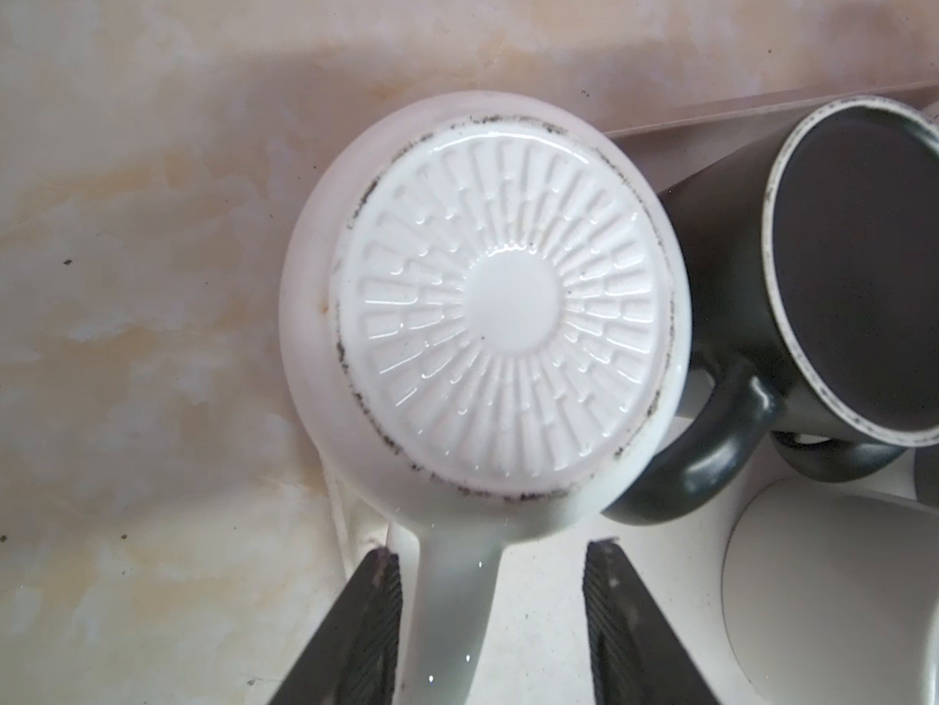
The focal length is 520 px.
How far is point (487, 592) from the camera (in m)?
0.107
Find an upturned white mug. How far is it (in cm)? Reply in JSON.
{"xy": [502, 318], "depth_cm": 10.6}
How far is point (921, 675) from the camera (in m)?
0.136
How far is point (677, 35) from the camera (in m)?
0.241
